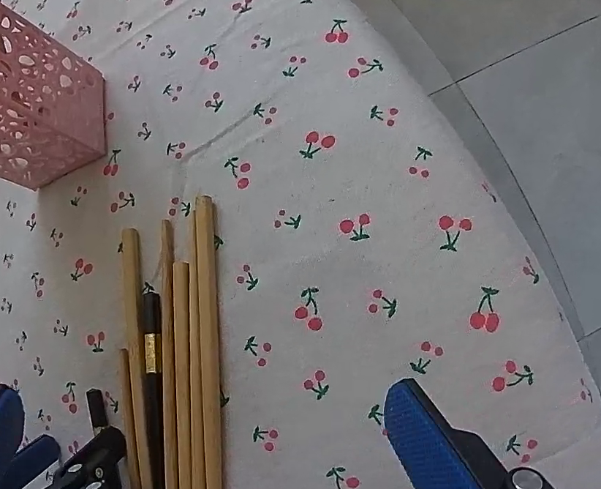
| point (x=118, y=261) depth estimate | 23.3 centimetres |
| distance between point (x=369, y=430) and point (x=118, y=261) | 15.8 centimetres |
| point (x=390, y=235) distance from lens | 19.0 centimetres |
| point (x=240, y=55) camera range | 23.5 centimetres |
| point (x=267, y=174) to point (x=536, y=408) depth separation | 6.0 centimetres |
| estimated depth of point (x=38, y=97) | 20.4 centimetres |
| range to point (x=369, y=430) | 17.5 centimetres |
| real distance point (x=38, y=97) to point (x=267, y=174) | 13.1 centimetres |
